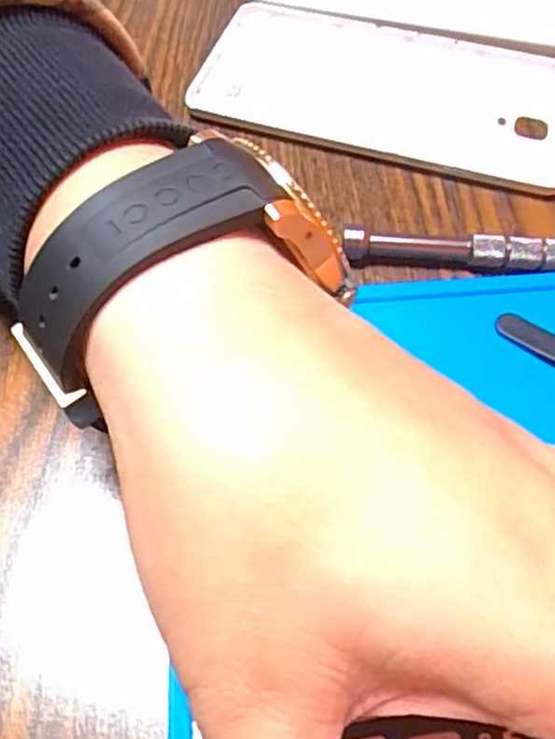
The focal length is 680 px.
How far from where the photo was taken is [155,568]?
0.121m

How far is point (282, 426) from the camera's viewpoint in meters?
0.114

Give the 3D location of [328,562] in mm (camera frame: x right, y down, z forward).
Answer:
(8, 31, 111)

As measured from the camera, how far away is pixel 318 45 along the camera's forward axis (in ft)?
0.974

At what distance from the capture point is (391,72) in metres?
0.297

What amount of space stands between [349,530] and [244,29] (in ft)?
0.811

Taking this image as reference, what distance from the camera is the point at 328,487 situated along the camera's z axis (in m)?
0.112

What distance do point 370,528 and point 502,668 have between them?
0.029 metres

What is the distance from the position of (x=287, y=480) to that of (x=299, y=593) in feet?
0.061

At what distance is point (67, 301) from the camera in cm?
13.1

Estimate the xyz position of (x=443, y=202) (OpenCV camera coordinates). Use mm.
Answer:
(58, -59, 241)

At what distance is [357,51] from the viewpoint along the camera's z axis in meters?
0.295

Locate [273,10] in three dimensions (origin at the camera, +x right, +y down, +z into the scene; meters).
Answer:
(-0.002, -0.153, 0.289)

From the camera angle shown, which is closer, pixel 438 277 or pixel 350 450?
pixel 350 450

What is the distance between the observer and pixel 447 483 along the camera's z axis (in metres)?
0.114

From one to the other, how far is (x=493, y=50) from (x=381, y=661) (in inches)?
9.87

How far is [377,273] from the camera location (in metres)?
0.225

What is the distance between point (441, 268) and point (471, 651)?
0.141 m

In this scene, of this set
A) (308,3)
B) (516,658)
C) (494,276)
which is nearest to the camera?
(516,658)

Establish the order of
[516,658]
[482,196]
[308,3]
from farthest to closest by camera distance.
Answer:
[308,3] → [482,196] → [516,658]

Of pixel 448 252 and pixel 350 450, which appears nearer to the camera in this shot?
pixel 350 450

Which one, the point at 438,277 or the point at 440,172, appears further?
the point at 440,172
